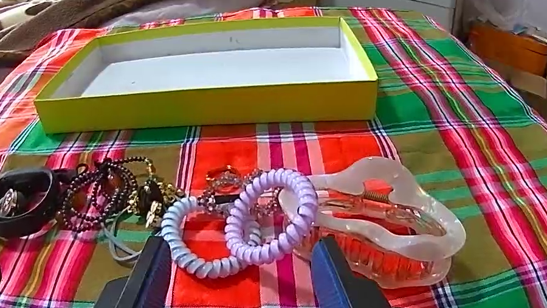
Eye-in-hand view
Query: Edge to edge, how wide is the lilac coil at (239,243)? [cm]
Result: 5.0cm
Query: Camera distance of the lilac coil at (239,243)? [cm]
Result: 17.5cm
